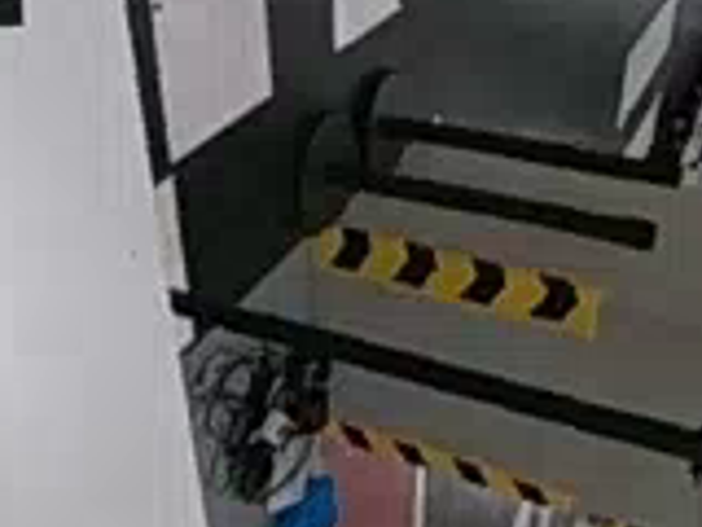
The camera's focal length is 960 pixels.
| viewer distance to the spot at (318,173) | 2.492 meters |
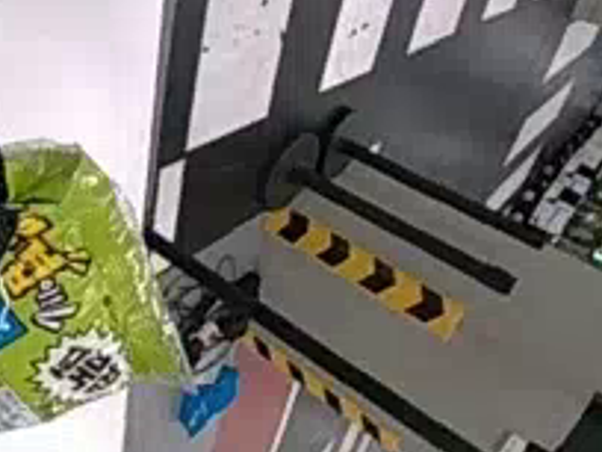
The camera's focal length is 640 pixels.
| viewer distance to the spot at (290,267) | 2.599 meters |
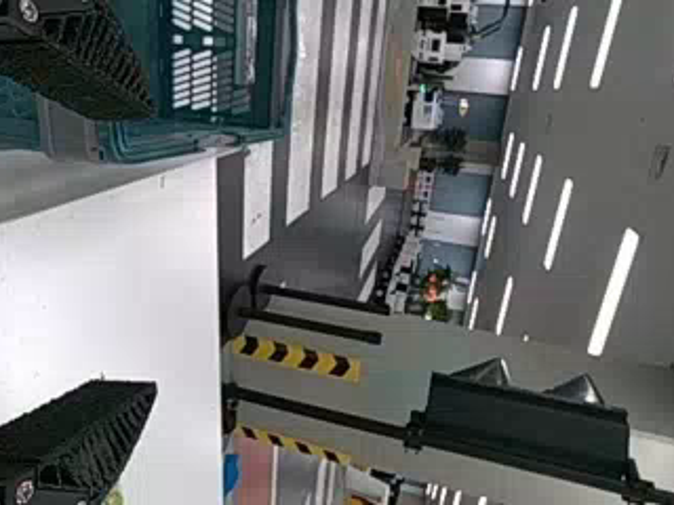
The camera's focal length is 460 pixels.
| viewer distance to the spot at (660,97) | 3.778 meters |
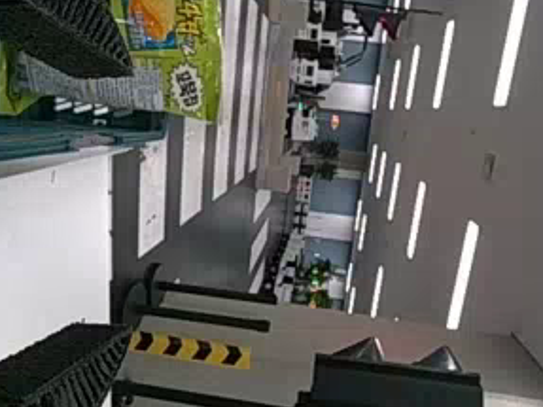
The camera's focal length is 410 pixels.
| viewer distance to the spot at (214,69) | 0.464 meters |
